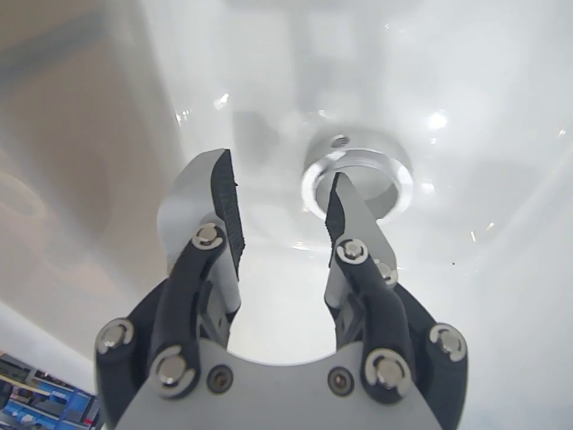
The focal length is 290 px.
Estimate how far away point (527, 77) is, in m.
0.096
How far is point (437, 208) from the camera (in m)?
0.145
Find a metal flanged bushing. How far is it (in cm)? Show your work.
Position in the image: (376, 163)
Edges: (303, 171), (412, 175)
Size in the image = √((412 - 303)² + (175 - 171)²) = 109 px
Actual size ≈ 4.8 cm
Distance from the camera = focal length × actual size / size in the image = 290 × 4.8 / 109 = 12.8 cm
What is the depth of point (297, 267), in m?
0.197
